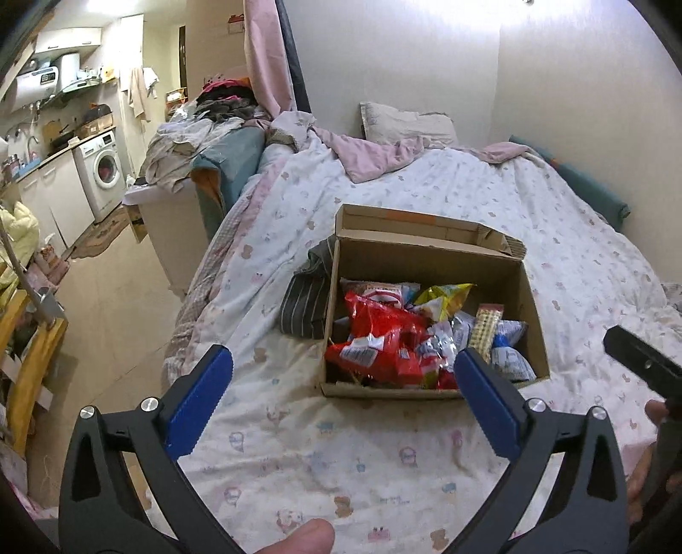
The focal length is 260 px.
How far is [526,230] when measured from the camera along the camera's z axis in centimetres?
60.7

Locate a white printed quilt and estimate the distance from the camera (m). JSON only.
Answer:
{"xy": [341, 448], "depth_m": 0.249}

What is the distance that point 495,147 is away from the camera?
1.10 metres

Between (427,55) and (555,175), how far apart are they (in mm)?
1082

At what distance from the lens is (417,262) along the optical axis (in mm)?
353

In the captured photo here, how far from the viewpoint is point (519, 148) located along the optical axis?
0.99 m

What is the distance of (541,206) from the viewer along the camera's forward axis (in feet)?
2.42

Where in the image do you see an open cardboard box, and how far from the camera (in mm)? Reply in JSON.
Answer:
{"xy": [431, 264], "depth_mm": 355}

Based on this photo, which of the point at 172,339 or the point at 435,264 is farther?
the point at 172,339

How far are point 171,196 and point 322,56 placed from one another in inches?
48.92

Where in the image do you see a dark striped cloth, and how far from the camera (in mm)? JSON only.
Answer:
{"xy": [307, 298], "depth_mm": 384}

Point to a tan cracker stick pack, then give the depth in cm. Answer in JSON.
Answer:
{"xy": [486, 328], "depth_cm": 28.6}

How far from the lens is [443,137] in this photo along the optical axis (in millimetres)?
1371

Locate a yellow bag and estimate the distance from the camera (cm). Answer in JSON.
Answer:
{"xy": [446, 296], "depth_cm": 32.8}

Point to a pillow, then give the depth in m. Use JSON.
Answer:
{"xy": [405, 124], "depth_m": 1.373}

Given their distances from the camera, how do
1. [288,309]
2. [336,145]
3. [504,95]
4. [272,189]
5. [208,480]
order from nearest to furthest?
[208,480]
[288,309]
[272,189]
[336,145]
[504,95]

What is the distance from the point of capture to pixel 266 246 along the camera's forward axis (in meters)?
0.47

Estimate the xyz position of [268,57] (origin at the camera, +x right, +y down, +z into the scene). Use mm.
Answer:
(-304, -887, 775)

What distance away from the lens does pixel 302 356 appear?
35.0 centimetres

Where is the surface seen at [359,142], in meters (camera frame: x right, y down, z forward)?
(0.065, -0.517, 0.948)

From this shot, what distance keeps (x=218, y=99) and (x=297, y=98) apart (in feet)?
1.25

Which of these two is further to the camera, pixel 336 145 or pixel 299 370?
pixel 336 145

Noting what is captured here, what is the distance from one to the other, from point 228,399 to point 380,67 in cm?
176.2
